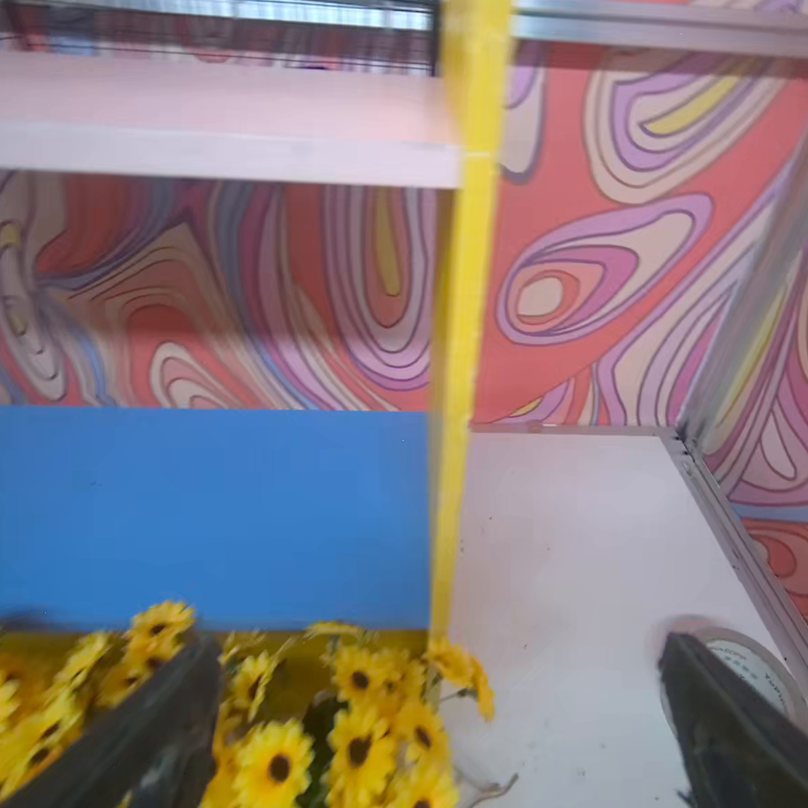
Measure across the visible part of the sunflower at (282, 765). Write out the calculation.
Physical size ≈ 3.7 cm
Edge pixels: (238, 765), (309, 765)
Size in pixels = 309 − 238 = 71 px
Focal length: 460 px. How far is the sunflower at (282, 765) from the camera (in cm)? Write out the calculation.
Depth = focal length × physical size / size in pixels = 460 × 3.7 / 71 = 24.0 cm
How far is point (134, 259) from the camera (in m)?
0.560
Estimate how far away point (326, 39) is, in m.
0.435
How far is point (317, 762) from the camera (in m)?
0.242
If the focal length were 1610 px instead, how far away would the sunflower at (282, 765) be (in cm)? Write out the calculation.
Depth = focal length × physical size / size in pixels = 1610 × 3.7 / 71 = 83.9 cm
